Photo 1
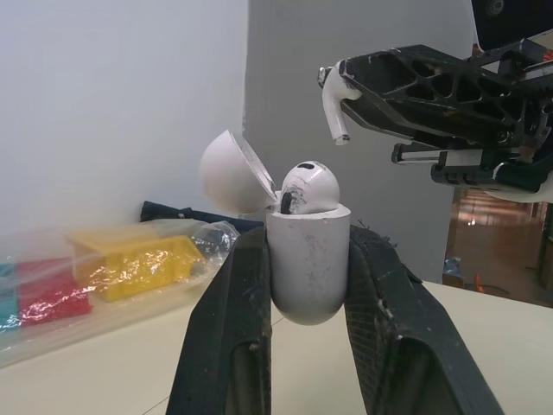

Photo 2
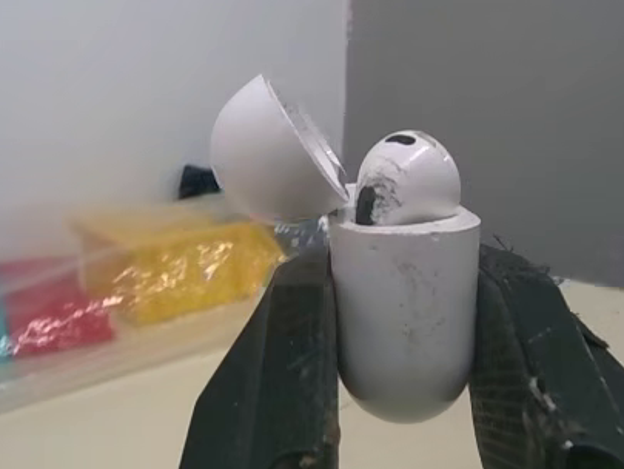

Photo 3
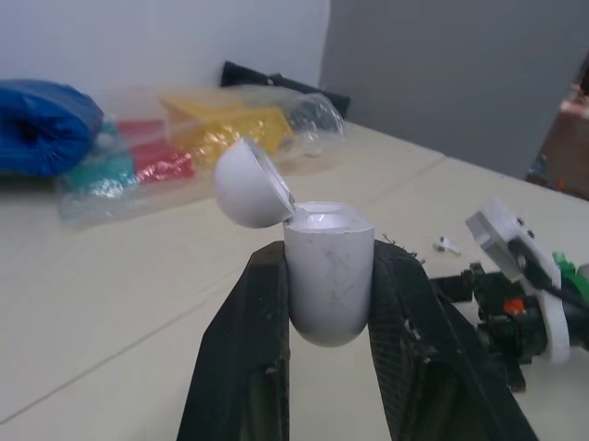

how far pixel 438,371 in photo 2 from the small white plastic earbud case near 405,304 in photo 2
0.010 metres
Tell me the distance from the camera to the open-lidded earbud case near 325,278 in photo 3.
0.075 metres
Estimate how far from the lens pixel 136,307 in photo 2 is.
0.455 metres
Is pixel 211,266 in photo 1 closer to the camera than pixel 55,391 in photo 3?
no
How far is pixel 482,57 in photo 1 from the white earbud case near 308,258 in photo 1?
0.120 metres
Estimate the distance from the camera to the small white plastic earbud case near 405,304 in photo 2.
0.076 metres
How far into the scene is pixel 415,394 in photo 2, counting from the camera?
0.079 metres
